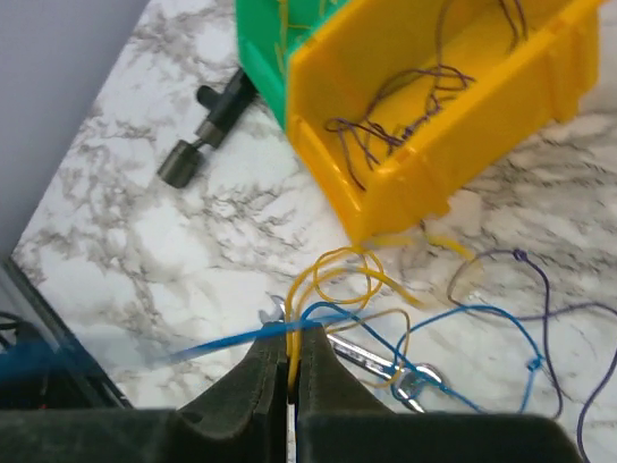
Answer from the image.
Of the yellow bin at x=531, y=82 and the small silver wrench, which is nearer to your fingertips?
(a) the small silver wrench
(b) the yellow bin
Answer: a
